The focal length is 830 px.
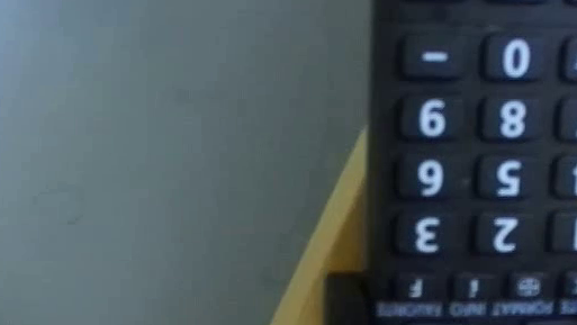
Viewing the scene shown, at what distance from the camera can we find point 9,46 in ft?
1.29

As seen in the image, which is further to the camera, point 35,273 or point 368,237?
point 35,273

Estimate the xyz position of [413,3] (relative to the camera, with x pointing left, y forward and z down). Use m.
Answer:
(-0.022, 0.144, -0.027)

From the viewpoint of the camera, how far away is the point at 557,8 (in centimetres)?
14.5

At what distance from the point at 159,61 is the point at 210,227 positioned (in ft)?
0.28

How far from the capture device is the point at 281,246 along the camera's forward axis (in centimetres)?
41.9

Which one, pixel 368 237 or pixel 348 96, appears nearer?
pixel 368 237

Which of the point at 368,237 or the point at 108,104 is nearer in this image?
the point at 368,237

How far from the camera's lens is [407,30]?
0.14 metres

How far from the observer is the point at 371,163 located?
0.15m

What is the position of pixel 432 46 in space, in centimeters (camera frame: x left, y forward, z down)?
(-2.5, 14.3, -2.0)

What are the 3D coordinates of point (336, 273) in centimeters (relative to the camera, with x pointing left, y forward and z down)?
(-1.0, 16.0, 2.2)

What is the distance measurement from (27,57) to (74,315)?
0.13 meters

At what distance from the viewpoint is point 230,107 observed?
1.336ft

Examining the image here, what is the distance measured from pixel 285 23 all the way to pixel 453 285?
0.27m

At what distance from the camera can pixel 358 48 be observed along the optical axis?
0.41 meters

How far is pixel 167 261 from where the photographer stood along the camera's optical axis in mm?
415

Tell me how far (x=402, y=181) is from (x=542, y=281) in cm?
3.3

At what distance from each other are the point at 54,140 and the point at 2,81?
0.04m

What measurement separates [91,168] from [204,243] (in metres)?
0.07

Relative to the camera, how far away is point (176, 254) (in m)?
0.41
